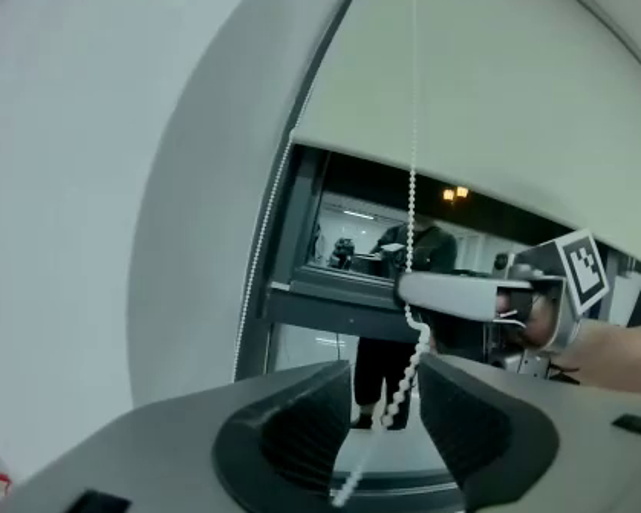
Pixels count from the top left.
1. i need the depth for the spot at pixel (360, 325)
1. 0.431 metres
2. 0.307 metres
1. 0.431 metres
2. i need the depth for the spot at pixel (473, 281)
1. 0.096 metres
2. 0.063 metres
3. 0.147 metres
3. 0.147 metres
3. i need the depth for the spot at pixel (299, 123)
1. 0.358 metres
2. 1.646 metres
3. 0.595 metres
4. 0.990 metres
1. 0.358 metres
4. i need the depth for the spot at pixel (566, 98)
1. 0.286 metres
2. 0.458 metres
1. 0.286 metres
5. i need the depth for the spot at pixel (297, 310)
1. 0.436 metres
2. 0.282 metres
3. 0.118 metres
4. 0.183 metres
1. 0.436 metres
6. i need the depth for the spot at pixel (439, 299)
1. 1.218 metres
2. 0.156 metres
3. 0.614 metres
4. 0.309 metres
2. 0.156 metres
